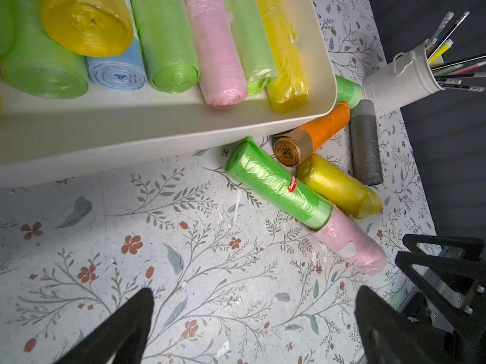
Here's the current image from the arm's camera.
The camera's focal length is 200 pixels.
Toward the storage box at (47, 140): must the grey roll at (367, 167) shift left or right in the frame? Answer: left
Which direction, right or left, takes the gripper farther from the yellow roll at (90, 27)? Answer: right
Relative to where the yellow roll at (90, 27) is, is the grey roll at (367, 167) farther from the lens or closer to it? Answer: farther
